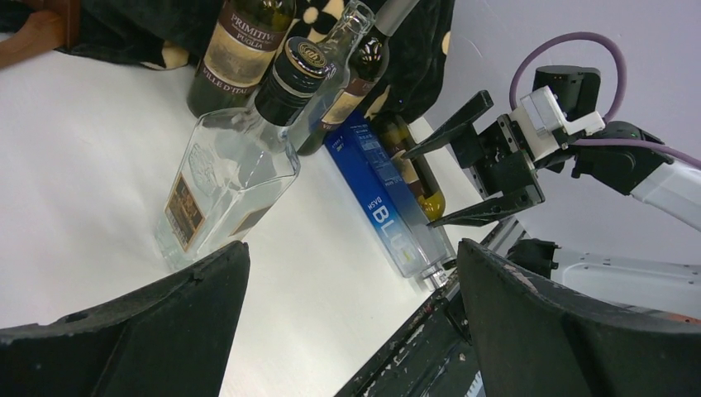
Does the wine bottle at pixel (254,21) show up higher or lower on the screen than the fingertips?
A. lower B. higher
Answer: B
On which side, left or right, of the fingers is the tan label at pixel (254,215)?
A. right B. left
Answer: B
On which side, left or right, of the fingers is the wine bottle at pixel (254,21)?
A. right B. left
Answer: B
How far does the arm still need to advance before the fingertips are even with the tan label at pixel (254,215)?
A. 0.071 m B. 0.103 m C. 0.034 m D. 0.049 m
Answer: B
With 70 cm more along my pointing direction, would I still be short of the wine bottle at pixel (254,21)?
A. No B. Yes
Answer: A
